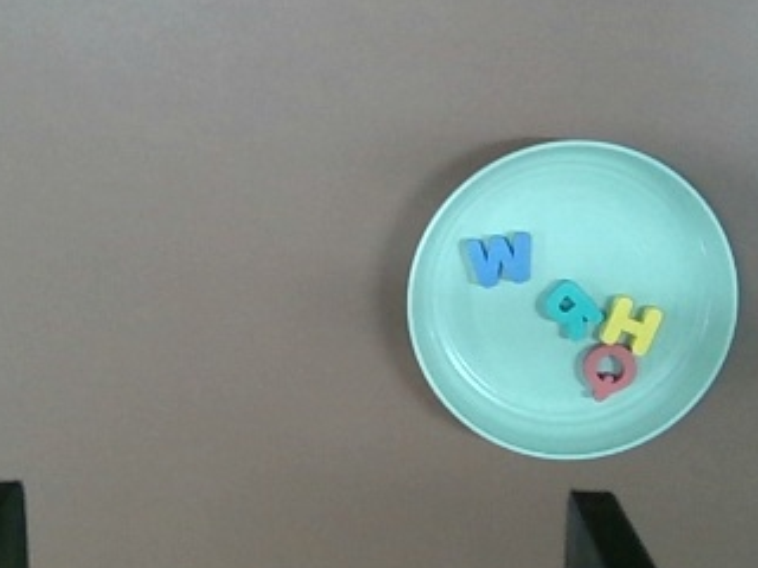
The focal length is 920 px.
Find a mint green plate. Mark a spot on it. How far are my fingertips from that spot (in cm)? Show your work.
Where the fingertips would meet: pixel (298, 536), depth ~ 16.4 cm
Mint green plate: pixel (614, 221), depth ~ 57.0 cm
Ahead = object depth - fingertip depth = 57.0 - 16.4 = 40.6 cm
Right of the fingertips ~ 17.1 cm
Down from the fingertips ~ -4.3 cm
Total distance = sqrt(ahead**2 + right**2 + down**2) = sqrt(40.6**2 + 17.1**2 + (-4.3)**2) = 44.3 cm
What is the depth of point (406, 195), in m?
0.577
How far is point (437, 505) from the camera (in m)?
0.606
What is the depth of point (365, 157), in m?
0.575
